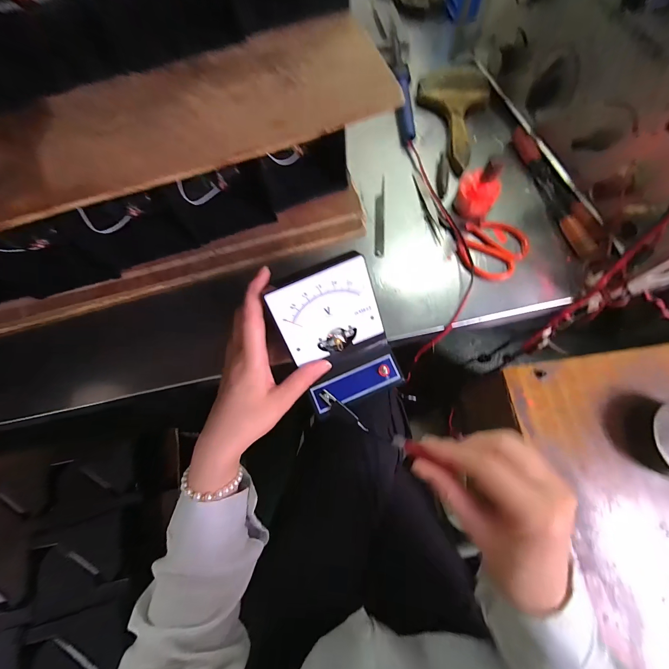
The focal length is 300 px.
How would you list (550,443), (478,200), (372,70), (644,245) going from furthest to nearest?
1. (550,443)
2. (478,200)
3. (644,245)
4. (372,70)

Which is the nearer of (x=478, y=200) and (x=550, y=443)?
(x=478, y=200)

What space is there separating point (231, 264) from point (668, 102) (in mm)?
453

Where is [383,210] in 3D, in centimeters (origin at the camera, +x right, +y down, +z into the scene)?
(6.3, -15.9, 39.1)

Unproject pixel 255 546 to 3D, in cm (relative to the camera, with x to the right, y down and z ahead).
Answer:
(-8.0, 21.7, 30.8)

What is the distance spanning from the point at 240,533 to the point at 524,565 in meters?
0.239

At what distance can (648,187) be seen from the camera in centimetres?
30.7

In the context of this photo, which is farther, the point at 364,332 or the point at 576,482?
the point at 576,482

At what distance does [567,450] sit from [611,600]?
0.529 ft

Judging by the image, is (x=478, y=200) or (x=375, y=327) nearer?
(x=375, y=327)

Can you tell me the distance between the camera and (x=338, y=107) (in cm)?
24.4

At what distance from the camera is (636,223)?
294 mm

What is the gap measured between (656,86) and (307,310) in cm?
37.4

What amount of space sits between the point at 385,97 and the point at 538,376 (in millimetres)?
394

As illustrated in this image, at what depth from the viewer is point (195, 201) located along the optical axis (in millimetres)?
341

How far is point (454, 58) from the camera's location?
0.470 meters

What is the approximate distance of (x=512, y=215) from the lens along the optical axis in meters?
0.427

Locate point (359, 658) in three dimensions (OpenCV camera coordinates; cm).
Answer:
(2.5, 32.7, 30.2)

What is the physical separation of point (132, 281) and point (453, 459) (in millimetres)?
388

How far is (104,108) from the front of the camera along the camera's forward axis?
0.253 metres

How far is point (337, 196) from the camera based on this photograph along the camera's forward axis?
0.393 m

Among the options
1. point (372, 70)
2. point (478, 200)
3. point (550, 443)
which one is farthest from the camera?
point (550, 443)

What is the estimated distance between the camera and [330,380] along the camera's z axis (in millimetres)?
301
